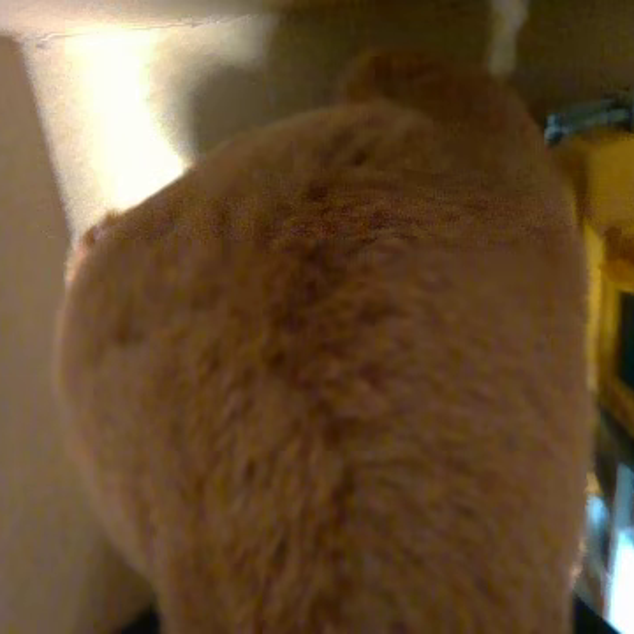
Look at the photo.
Up or down from the gripper's aim in the wrist cam: how far to the brown plush? In centimeters, please. 3.0 centimetres up
